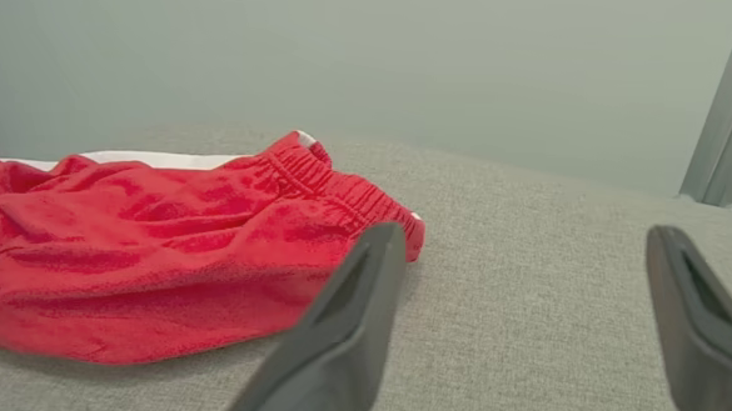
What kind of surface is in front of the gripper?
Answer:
It is a grey surface that looks like woven fabric.
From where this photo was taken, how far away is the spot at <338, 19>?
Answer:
75.2 cm
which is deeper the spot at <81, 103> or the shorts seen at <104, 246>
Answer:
the spot at <81, 103>
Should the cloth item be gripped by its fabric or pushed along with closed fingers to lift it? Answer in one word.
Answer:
Gripped
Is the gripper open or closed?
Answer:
It is open.
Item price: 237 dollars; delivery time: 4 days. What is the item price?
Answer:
237 dollars
